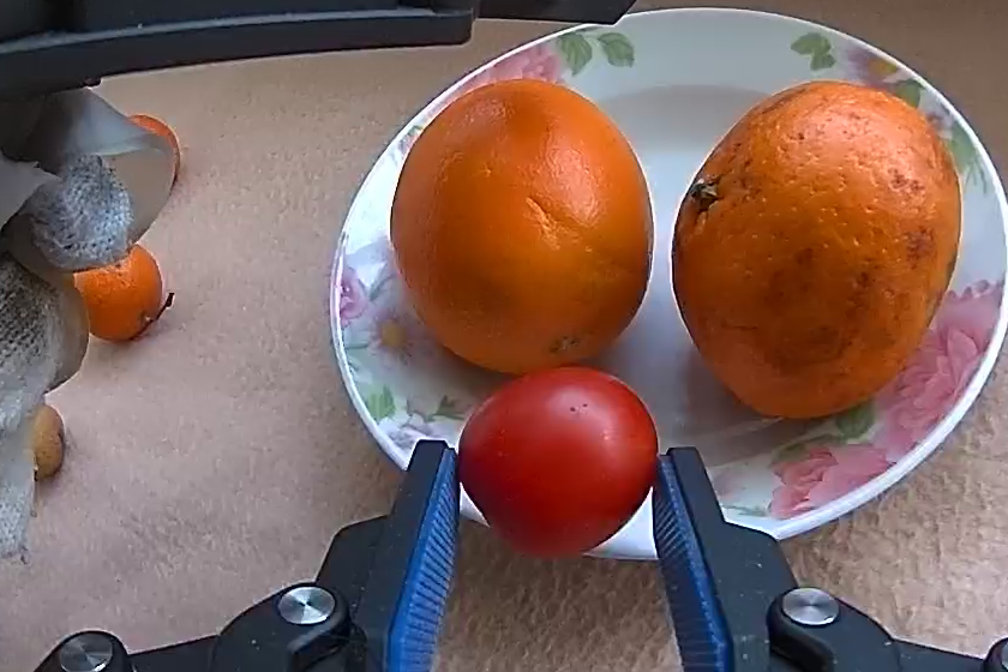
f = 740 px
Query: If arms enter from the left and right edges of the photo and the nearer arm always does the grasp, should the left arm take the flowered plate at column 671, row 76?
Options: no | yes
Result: no
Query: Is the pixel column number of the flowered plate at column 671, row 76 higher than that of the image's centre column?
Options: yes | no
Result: yes
